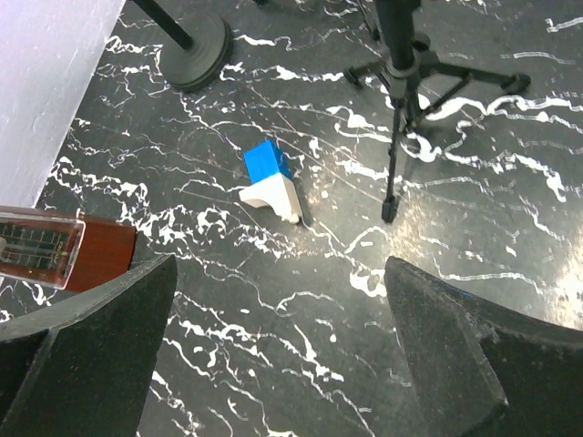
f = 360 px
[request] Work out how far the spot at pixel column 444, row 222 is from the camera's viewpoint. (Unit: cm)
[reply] 30.5 centimeters.
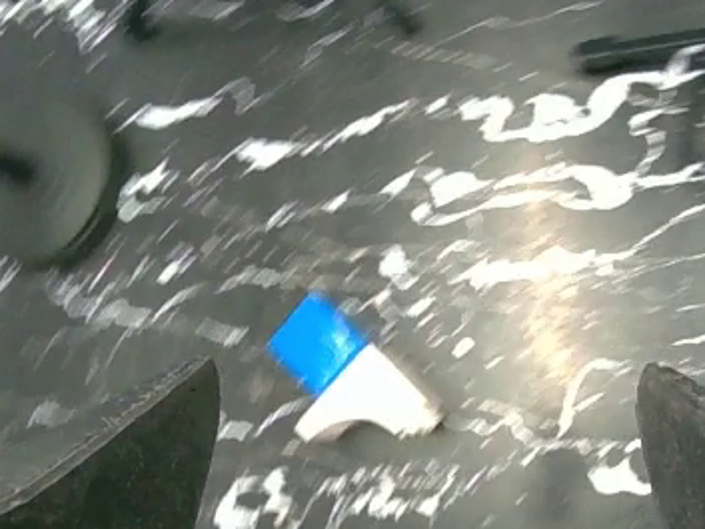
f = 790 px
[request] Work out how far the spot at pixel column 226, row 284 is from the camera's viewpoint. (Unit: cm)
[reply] 43.0 centimeters.
